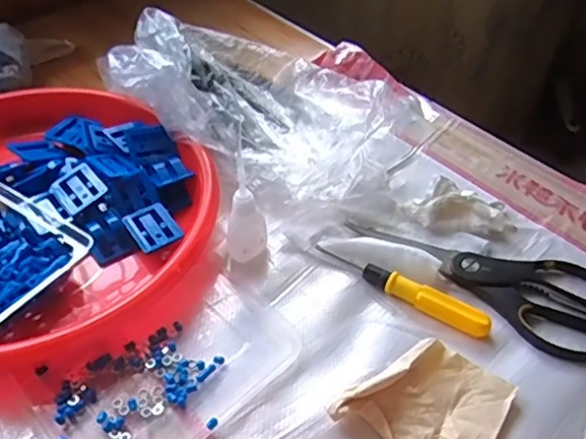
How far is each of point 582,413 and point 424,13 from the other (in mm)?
1107

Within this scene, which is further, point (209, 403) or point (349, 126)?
point (349, 126)

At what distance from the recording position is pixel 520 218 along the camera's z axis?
52.8 cm

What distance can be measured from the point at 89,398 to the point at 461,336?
0.866 feet

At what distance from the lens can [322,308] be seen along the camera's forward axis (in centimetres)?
45.3

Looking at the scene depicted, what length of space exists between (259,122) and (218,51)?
12.1 centimetres

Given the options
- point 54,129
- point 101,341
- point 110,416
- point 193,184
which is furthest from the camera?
point 54,129

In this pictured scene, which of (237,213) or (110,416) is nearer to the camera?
(110,416)

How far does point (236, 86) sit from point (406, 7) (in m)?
0.85

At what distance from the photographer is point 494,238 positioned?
1.664 feet

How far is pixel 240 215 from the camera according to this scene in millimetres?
455

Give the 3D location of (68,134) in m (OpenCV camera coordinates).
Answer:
(-0.212, -0.081, 0.572)

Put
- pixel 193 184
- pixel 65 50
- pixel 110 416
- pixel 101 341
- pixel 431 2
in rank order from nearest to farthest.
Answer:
1. pixel 110 416
2. pixel 101 341
3. pixel 193 184
4. pixel 65 50
5. pixel 431 2

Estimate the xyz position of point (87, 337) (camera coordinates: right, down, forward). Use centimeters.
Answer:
(-14.5, 8.3, 42.6)

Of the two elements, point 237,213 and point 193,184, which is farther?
point 193,184

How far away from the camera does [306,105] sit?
1.937ft

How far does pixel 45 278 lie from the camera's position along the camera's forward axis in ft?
1.44

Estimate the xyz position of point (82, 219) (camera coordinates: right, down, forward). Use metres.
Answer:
(-0.174, 0.000, 0.500)

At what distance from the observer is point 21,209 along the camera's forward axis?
0.48 metres

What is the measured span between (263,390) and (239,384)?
17 mm

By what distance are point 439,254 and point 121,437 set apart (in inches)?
10.80

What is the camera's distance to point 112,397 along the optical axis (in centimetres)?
39.8

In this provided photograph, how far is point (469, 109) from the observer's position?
5.242ft
